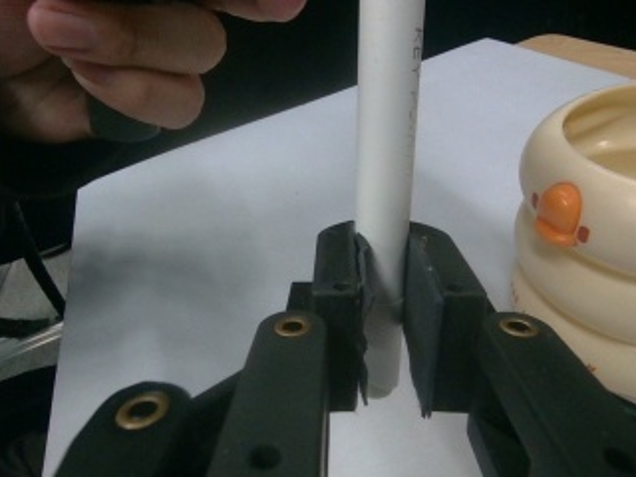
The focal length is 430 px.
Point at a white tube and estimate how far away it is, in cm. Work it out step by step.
Position in the image: (380, 215)
Edges: (357, 197), (410, 199)
Apparent size = sqrt((410 - 357)^2 + (199 - 197)^2) = 53 px
Real size ≈ 1.1 cm
Depth = focal length * real size / apparent size = 430 * 1.1 / 53 = 8.9 cm
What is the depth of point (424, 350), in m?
0.08
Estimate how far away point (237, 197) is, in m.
0.36
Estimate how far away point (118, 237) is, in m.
0.35
